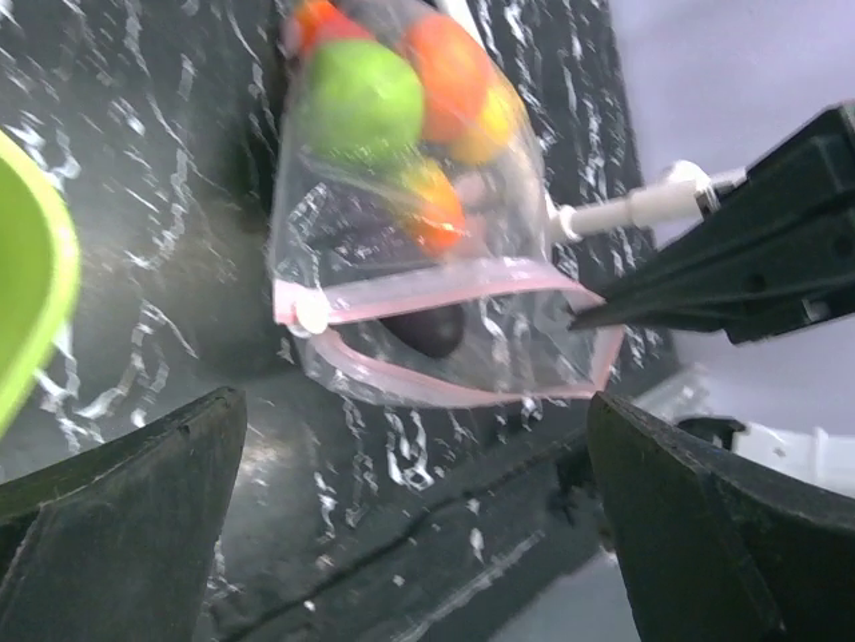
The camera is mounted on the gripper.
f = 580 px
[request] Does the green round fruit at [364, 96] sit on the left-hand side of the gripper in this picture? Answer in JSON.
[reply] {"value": true}
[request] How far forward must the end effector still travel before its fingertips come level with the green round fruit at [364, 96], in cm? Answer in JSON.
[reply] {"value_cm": 22.5}
